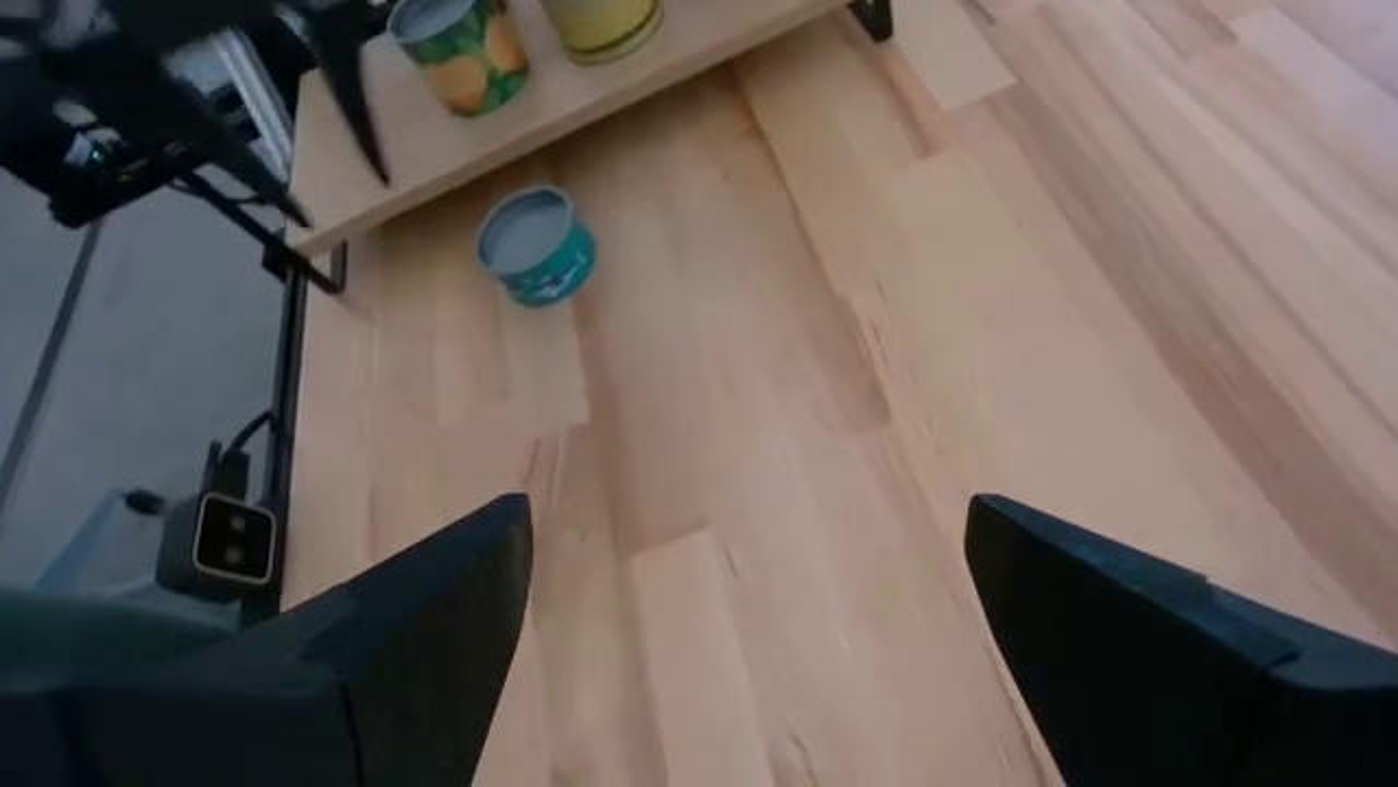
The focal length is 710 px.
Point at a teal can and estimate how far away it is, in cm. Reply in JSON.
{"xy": [536, 248], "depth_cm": 40.4}
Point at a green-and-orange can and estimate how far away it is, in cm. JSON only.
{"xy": [459, 36], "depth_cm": 41.9}
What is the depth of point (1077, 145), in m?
0.353
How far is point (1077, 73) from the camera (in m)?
0.373
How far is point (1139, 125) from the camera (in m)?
0.347
